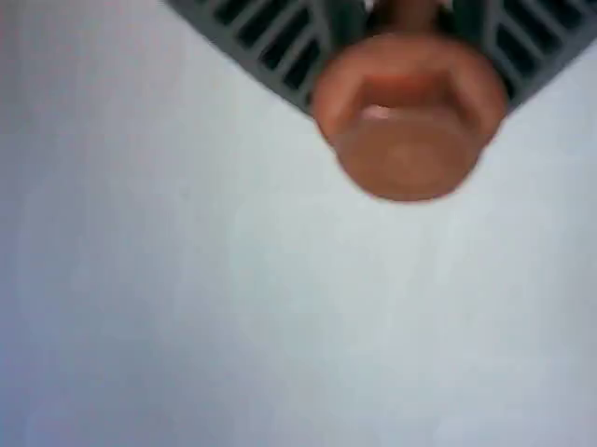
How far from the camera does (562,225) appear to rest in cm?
28.3

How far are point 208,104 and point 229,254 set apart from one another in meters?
0.106

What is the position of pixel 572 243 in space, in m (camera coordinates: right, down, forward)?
(0.183, 0.013, 0.282)

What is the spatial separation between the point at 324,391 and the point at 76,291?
0.185 metres

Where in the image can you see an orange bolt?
(408, 130)

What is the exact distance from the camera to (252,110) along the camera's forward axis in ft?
0.969

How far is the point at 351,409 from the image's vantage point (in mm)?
283

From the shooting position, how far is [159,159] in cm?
29.8

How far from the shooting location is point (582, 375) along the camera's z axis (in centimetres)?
27.7

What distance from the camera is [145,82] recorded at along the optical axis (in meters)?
0.298

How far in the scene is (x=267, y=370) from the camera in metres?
0.287

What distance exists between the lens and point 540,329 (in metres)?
0.280

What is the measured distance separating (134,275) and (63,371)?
0.269 feet

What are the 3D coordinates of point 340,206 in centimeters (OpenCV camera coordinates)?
(2.9, -1.2, 28.9)

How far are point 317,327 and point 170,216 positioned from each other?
0.128 meters
